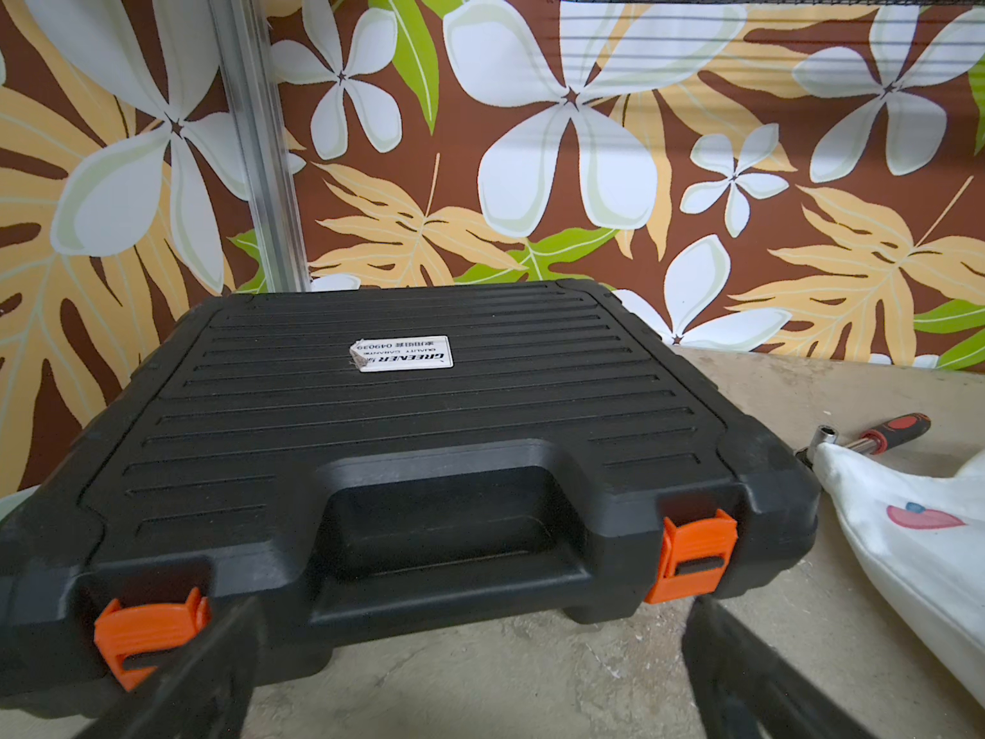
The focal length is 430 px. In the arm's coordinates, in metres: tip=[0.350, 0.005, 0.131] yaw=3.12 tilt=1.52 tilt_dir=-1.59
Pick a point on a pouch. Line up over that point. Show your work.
Pouch: pixel (966, 567)
Where the gripper would land: (471, 725)
Error right in the picture ≈ 0.243 m
Error up in the picture ≈ 0.084 m
Picture right, in the arm's axes = (cos(yaw), sin(yaw)) = (cos(3.12), sin(3.12)) = (-1.000, 0.022)
Picture up, in the arm's axes = (-sin(yaw), cos(yaw)) = (-0.022, -1.000)
Move = error right × picture right + error up × picture up = 0.243 × (-1.000, 0.022) + 0.084 × (-0.022, -1.000) = (-0.245, -0.079) m
Goal = tip + move = (0.350, 0.005) + (-0.245, -0.079) = (0.105, -0.074) m
Length of the move = √((-0.245)² + (-0.079)²) = 0.257 m
Lined up to begin with (within 0.02 m)? 0.257 ≥ 0.02, so no
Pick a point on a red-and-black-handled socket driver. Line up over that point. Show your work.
Red-and-black-handled socket driver: pixel (872, 434)
Where the gripper would land: (471, 725)
Error right in the picture ≈ 0.306 m
Error up in the picture ≈ 0.210 m
Picture right, in the arm's axes = (cos(yaw), sin(yaw)) = (cos(3.12), sin(3.12)) = (-1.000, 0.022)
Picture up, in the arm's axes = (-sin(yaw), cos(yaw)) = (-0.022, -1.000)
Move = error right × picture right + error up × picture up = 0.306 × (-1.000, 0.022) + 0.210 × (-0.022, -1.000) = (-0.311, -0.203) m
Goal = tip + move = (0.350, 0.005) + (-0.311, -0.203) = (0.039, -0.198) m
Length of the move = √((-0.311)² + (-0.203)²) = 0.371 m
Lined up to begin with (within 0.02 m)? 0.371 ≥ 0.02, so no
